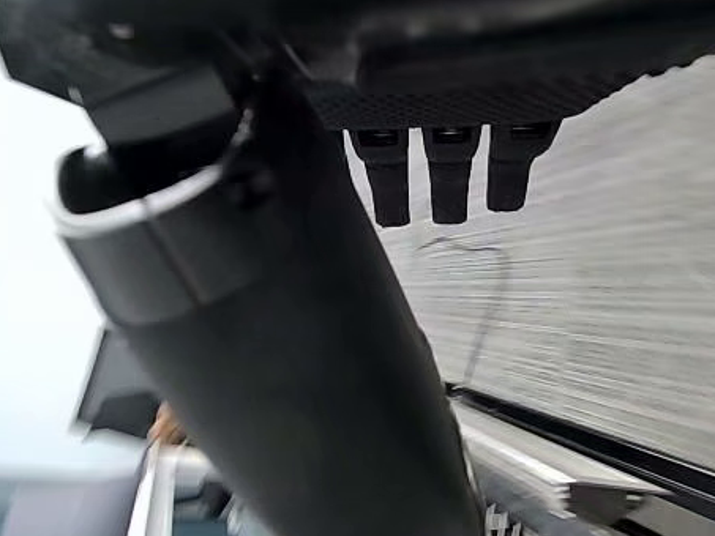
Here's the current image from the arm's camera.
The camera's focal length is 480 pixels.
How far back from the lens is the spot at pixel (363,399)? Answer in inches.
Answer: 2.8 inches
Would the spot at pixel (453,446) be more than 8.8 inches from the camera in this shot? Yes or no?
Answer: No
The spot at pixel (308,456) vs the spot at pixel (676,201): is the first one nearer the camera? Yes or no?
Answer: Yes
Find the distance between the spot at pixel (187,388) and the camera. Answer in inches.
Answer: 2.5 inches
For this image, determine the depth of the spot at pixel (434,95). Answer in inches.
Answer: 2.9 inches
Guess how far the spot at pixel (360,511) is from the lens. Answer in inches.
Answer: 3.1 inches
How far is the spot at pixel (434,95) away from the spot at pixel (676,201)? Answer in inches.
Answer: 34.2 inches
